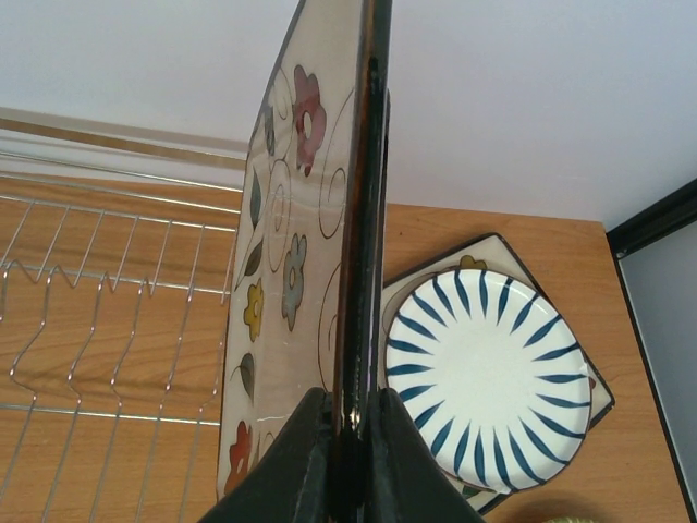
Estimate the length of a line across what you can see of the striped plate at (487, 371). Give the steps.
Physical size ~ 20.1 cm
Edge pixels: (430, 279), (553, 475)
Size in the image = sqrt((553 - 430)**2 + (475 - 279)**2) = 231 px
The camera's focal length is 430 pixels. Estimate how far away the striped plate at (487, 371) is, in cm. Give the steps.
Depth = focal length * physical size / size in the image = 430 * 20.1 / 231 = 37.4 cm
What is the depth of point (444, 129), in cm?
36.7
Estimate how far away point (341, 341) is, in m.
0.079
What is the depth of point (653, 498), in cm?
40.2
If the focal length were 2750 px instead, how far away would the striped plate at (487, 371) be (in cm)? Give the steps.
Depth = focal length * physical size / size in the image = 2750 * 20.1 / 231 = 239.3 cm
